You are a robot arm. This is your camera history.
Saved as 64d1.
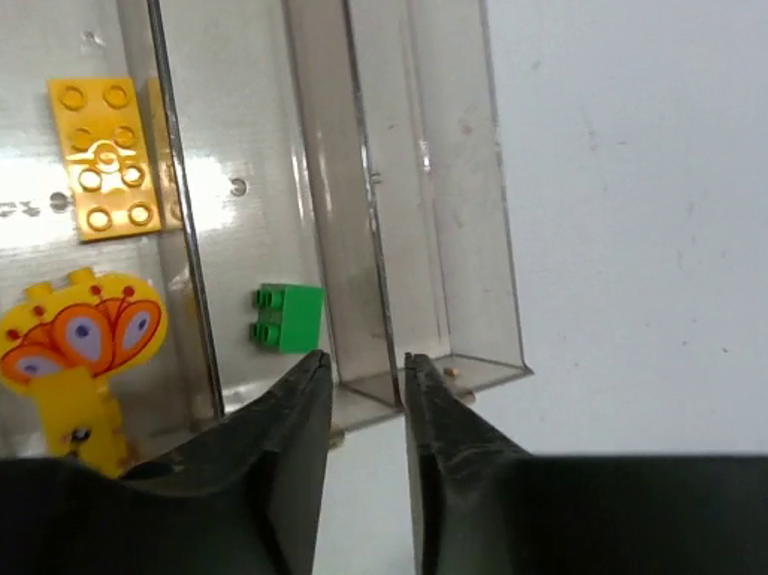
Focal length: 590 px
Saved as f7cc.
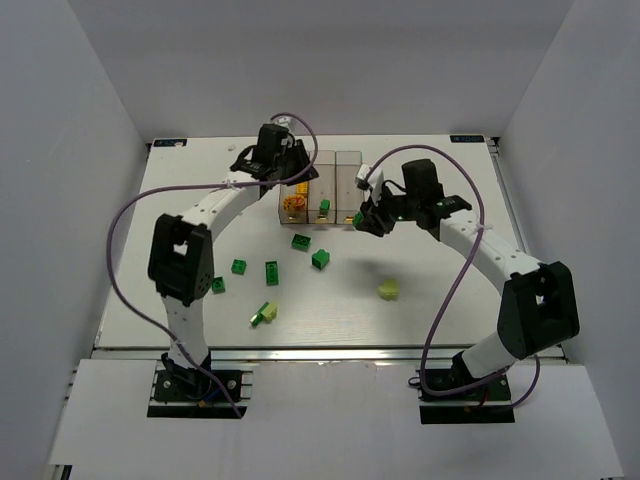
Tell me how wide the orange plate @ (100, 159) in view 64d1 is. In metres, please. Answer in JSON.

{"answer_m": 0.032}

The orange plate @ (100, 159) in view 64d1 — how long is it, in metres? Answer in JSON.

{"answer_m": 0.063}

